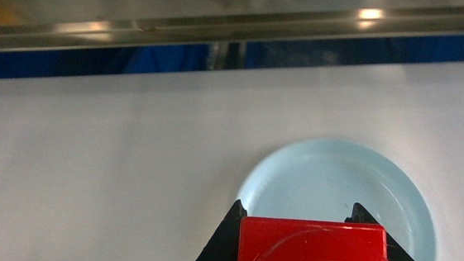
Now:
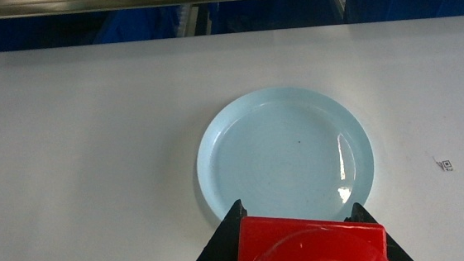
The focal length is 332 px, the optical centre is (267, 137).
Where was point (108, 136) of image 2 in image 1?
[134, 181]
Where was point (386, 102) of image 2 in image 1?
[448, 162]
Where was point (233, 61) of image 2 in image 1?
[273, 102]
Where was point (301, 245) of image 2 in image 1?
on the gripper
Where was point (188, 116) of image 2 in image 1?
[222, 164]
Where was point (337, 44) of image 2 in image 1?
[390, 87]
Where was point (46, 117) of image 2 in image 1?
[72, 153]
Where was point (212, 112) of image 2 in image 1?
[248, 161]
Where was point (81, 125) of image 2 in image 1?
[107, 166]
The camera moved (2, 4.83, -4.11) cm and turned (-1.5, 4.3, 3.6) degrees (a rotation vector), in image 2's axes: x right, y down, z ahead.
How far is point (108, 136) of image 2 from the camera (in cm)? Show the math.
In image 1: (134, 181)
Lens distortion: small
With the camera's turn undone = (134, 181) rotated by (1.5, -4.3, -3.6) degrees = (108, 183)
Disparity in y = 183 - 136 = 47 px
Pixels from centre = 183 - 137 = 46 px
Depth = (focal length * move down - pixels from centre * move ahead) / disparity = (332 * 4.83 - 46 * (-4.11)) / 47 = (1603.56 - (-189.06)) / 47 = 1792.62 / 47 = 38.1 cm
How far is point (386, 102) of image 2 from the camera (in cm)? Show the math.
In image 1: (448, 162)
Lens distortion: small
With the camera's turn undone = (448, 162) rotated by (1.5, -4.3, -3.6) degrees = (418, 142)
Disparity in y = 142 - 102 = 40 px
Pixels from centre = 142 - 137 = 5 px
Depth = (focal length * move down - pixels from centre * move ahead) / disparity = (332 * 4.83 - 5 * (-4.11)) / 40 = (1603.56 - (-20.55)) / 40 = 1624.11 / 40 = 40.6 cm
